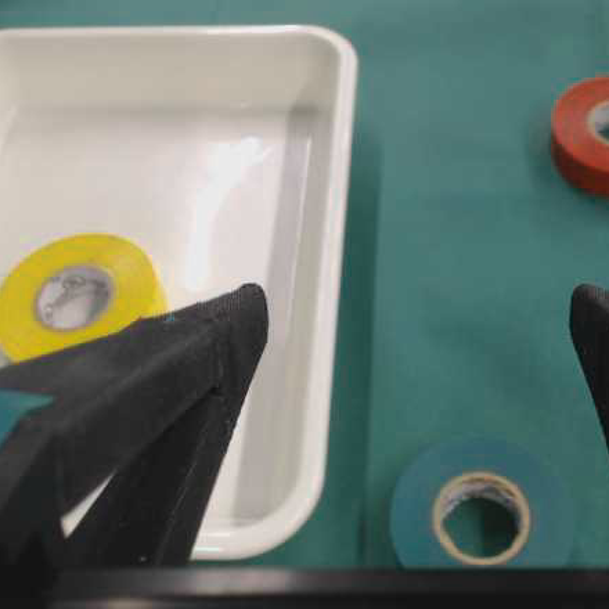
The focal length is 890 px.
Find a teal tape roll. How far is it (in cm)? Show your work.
Location: (487, 469)
Edge pixels: (393, 503), (569, 503)
Size in pixels = 569 - 393 = 176 px
Actual size ~ 7.0 cm
Depth = focal length * actual size / size in pixels = 890 * 7.0 / 176 = 35.4 cm
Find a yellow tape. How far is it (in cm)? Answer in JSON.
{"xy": [105, 269], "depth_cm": 42.0}
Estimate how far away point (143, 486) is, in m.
0.14
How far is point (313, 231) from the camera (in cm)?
44.8
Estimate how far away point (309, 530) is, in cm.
36.4
